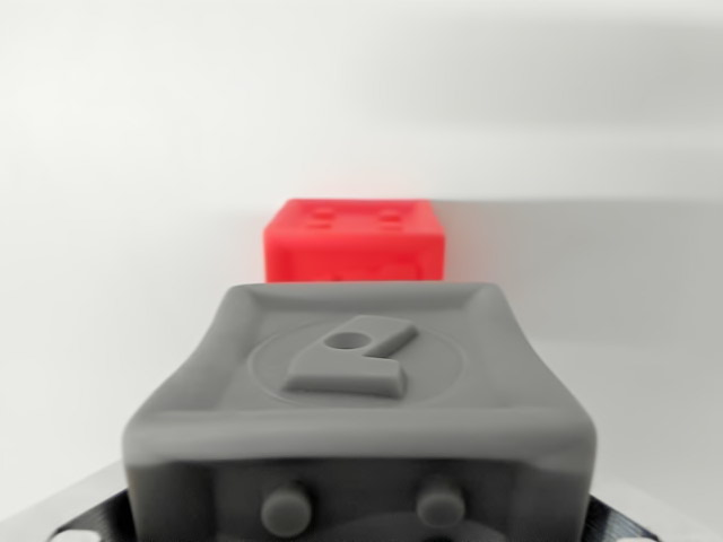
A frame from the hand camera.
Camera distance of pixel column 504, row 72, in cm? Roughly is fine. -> 21
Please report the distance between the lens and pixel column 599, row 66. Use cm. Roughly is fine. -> 21
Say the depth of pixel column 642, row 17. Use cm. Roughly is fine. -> 20
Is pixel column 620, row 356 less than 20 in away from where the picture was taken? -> Yes
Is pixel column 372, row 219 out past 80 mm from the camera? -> Yes
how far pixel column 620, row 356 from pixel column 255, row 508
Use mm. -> 204
